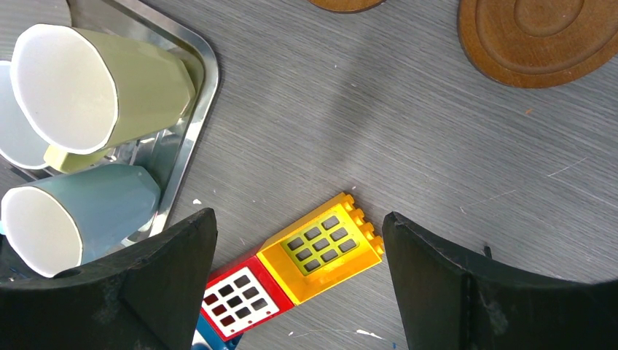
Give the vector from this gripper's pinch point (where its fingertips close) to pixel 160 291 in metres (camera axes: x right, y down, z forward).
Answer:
(-0.039, 0.015, -0.058)

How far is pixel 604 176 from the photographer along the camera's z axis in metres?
0.238

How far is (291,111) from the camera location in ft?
0.939

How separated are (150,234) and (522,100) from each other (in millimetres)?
390

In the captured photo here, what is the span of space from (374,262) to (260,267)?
105mm

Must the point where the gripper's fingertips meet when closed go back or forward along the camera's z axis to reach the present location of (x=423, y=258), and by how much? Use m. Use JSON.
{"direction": "back", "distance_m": 0.051}

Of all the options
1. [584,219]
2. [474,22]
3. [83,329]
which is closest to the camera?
[83,329]

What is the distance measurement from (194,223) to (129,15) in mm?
276

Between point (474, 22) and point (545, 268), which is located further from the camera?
point (545, 268)

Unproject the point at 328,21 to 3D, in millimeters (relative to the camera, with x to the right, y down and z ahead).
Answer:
(19, -129, 256)

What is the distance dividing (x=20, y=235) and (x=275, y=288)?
22.5 centimetres

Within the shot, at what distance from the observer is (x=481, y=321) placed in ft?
0.221

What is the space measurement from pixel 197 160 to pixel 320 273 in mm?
172

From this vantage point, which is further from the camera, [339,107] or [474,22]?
[339,107]

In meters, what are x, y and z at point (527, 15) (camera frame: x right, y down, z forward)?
(0.154, -0.113, 0.216)

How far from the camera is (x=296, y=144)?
0.966 ft

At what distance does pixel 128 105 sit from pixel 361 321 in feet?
0.977

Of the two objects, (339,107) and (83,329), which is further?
(339,107)

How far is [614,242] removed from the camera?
0.250 metres

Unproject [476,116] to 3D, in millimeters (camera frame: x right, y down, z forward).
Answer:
(136, -50, 248)

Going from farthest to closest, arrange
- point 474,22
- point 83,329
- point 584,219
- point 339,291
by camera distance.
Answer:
point 339,291 → point 584,219 → point 474,22 → point 83,329

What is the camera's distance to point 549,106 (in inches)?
9.21

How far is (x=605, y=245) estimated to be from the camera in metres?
0.252

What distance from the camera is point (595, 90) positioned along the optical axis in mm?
224

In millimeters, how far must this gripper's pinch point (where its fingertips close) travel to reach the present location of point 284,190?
164

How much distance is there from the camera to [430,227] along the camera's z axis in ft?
0.935

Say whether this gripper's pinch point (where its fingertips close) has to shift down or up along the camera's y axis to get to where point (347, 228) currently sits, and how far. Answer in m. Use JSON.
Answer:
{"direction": "down", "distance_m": 0.029}
